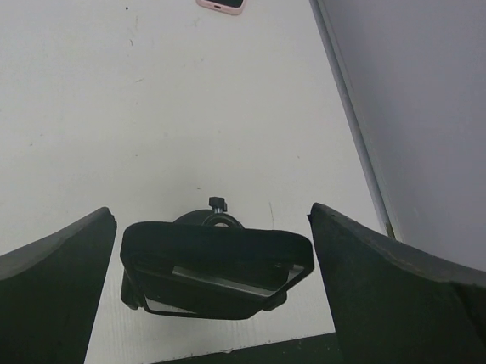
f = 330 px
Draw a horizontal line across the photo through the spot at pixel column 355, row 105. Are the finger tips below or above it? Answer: The finger tips appear below the spot at pixel column 355, row 105 in the photo.
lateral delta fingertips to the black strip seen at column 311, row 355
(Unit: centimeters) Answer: 10.4 centimeters to the right to line up with the black strip seen at column 311, row 355.
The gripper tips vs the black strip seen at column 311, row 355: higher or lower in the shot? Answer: The gripper tips are higher in the shot.
